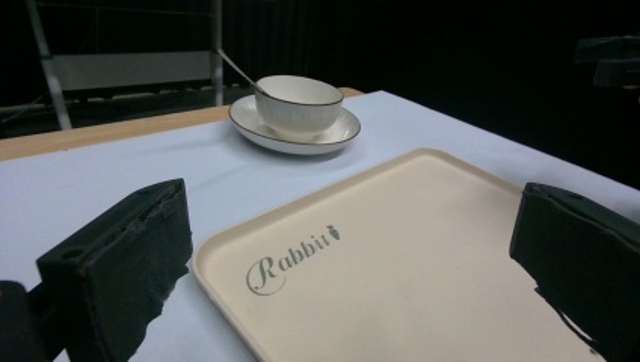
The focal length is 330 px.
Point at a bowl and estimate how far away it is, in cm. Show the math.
Pixel: (307, 106)
Opposite edges: (256, 98), (338, 118)
Apparent span = √((338 - 256)² + (118 - 98)²) = 84 px
Actual span ≈ 10.6 cm
Depth = focal length × actual span / apparent span = 330 × 10.6 / 84 = 41.6 cm
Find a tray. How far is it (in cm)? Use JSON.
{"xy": [367, 275], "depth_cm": 26.6}
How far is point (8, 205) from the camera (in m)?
0.272
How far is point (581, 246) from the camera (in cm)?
6.9
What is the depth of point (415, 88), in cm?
130.7
